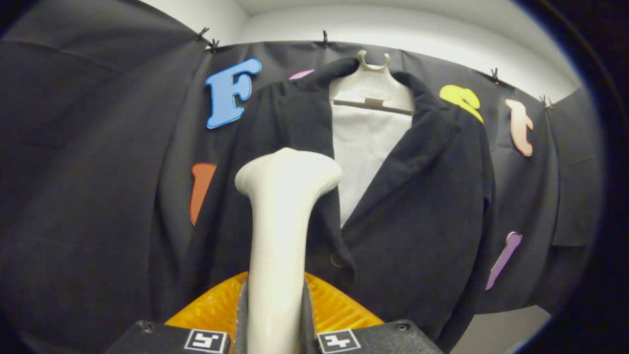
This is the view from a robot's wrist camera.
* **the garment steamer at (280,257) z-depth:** 0.119 m
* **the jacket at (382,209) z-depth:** 0.243 m
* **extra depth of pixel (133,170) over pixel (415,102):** 0.292 m
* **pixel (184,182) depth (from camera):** 0.755 m
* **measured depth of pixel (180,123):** 0.763 m
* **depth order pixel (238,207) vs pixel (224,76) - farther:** Pixel (224,76)
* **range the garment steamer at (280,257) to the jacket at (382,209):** 0.158 m
